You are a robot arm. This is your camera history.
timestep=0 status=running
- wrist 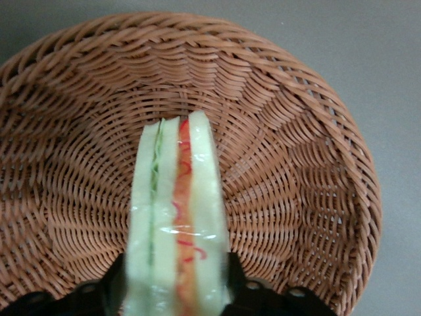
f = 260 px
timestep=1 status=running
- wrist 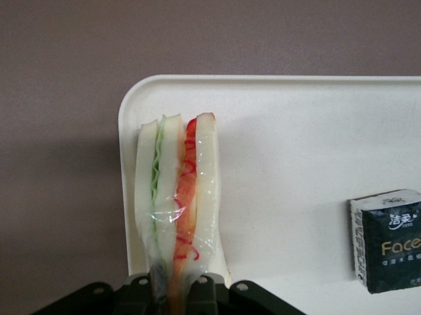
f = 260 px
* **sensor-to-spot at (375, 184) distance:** 216 mm
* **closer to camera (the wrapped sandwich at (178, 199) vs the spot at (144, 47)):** the wrapped sandwich at (178, 199)
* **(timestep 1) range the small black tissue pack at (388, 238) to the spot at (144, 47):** 235 mm
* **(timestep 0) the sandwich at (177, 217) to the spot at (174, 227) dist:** 5 mm
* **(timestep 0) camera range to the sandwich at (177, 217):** 140 mm
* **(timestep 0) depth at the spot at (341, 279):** 186 mm
